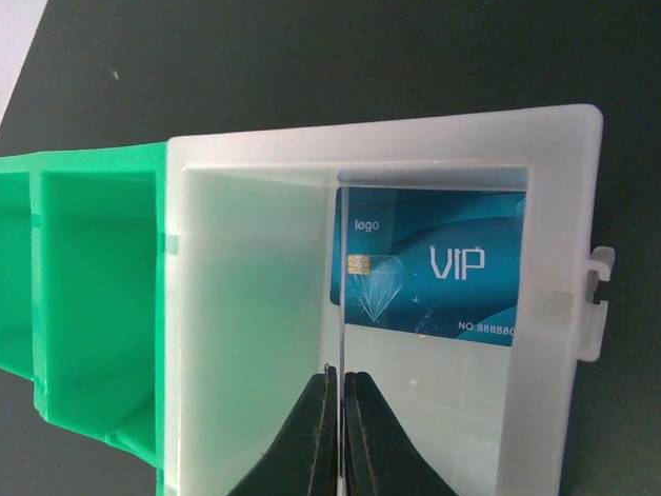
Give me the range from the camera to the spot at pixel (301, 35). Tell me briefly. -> Close to 8.0 in.
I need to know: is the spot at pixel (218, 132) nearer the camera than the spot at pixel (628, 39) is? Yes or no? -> No.
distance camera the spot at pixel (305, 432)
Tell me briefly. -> Roughly 2.7 in.
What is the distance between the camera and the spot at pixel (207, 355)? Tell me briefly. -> Close to 5.7 in.
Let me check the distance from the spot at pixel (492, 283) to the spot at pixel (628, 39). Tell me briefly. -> Roughly 3.4 in.
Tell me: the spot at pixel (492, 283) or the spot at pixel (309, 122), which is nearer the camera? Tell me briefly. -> It looks like the spot at pixel (492, 283) is nearer.
